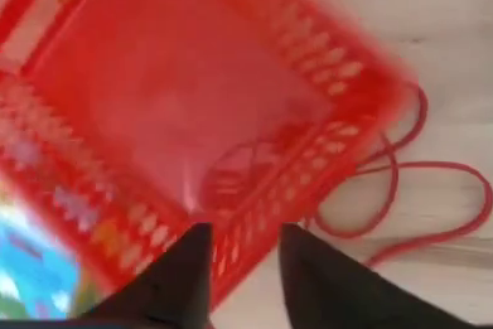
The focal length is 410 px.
(1) Is the fingertip distance to the red basket at (x=170, y=101) shorter than 8 inches?
Solution: Yep.
